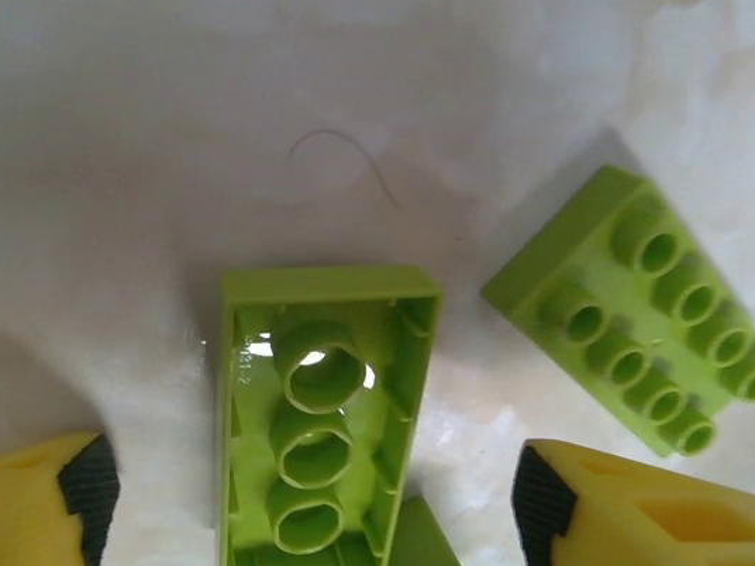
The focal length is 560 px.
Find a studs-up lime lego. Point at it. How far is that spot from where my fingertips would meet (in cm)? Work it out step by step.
Where the fingertips would meet: pixel (313, 463), depth ≈ 9.4 cm
Studs-up lime lego: pixel (614, 290), depth ≈ 9.5 cm
Forward = object depth - fingertip depth = 9.5 - 9.4 = 0.1 cm
Right of the fingertips ≈ 5.2 cm
Down from the fingertips ≈ -2.9 cm
Distance = √(forward² + right² + down²) = √(0.1² + 5.2² + (-2.9)²) = 6.0 cm
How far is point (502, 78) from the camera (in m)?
0.08
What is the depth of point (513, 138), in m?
0.09
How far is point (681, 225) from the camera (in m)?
0.09
